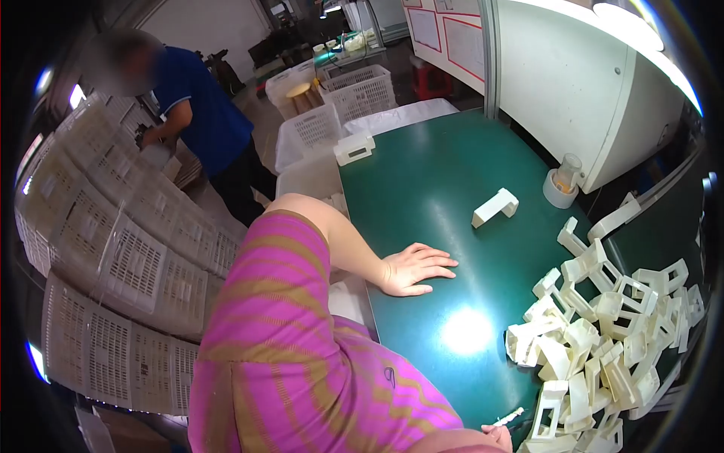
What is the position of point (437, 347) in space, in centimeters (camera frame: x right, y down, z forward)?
(13.4, 21.2, 37.4)

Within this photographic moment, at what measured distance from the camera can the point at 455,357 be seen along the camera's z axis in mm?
354

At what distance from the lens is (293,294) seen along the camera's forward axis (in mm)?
149

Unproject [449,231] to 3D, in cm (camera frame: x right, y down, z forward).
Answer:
(18.6, -0.2, 48.8)

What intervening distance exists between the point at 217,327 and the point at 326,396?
79 millimetres

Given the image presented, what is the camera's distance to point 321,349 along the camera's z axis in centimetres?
13.6

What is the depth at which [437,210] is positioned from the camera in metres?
0.523

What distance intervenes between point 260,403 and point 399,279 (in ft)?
1.198

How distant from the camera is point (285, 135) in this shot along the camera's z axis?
122.5 centimetres

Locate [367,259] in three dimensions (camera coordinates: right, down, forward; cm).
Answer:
(0.5, 4.7, 39.4)

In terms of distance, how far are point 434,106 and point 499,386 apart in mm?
1150

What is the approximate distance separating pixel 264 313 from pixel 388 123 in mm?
1062

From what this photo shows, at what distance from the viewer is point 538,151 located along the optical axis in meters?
0.511

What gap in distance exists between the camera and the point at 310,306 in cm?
15.7

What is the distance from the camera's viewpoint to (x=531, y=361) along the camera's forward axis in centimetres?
26.3

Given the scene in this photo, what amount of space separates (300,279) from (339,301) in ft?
1.320

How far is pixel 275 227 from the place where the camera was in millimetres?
209
